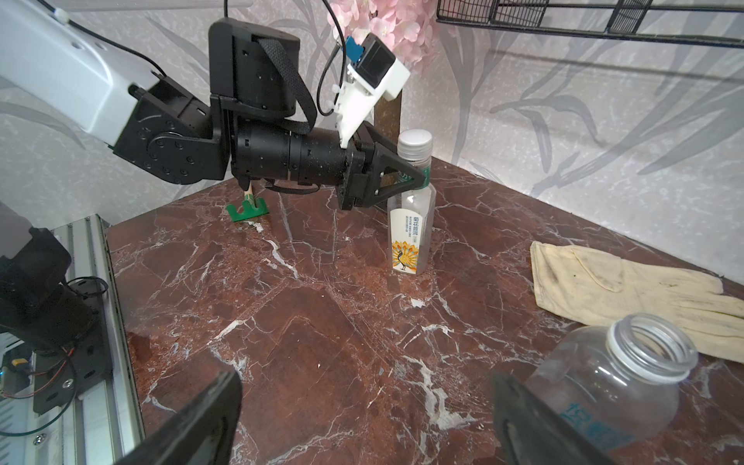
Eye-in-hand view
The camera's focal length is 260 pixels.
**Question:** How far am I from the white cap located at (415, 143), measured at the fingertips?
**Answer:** 25.4cm

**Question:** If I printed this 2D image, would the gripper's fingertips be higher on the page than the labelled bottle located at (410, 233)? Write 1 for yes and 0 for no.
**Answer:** 0

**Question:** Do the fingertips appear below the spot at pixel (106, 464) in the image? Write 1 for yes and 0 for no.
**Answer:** 0

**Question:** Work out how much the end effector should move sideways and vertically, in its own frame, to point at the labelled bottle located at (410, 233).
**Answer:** right: 6.2cm and down: 7.1cm

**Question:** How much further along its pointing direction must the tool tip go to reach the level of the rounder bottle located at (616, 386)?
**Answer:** 5.9cm

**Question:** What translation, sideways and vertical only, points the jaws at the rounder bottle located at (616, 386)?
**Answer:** right: 17.7cm and down: 8.3cm

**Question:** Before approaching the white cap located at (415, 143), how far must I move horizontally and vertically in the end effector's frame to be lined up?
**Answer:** right: 5.6cm and up: 4.2cm

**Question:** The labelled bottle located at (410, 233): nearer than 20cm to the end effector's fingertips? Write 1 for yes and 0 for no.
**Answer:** 0

